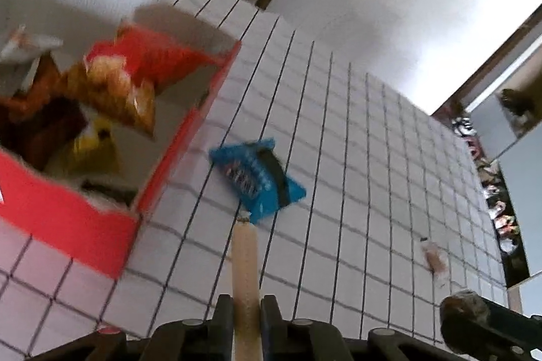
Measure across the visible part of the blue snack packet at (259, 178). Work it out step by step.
Physical size ≈ 7.5 cm
Endpoints: (238, 144), (279, 209)
Size in pixels = √((279 − 238)² + (209 − 144)²) = 77 px
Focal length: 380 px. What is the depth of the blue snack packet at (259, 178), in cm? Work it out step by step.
Distance from the camera = focal length × physical size ÷ size in pixels = 380 × 7.5 ÷ 77 = 37.0 cm
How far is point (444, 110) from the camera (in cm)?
265.5
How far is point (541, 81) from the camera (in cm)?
224.0
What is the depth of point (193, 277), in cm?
29.9
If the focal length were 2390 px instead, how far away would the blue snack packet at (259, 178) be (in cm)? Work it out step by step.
Distance from the camera = focal length × physical size ÷ size in pixels = 2390 × 7.5 ÷ 77 = 232.8 cm
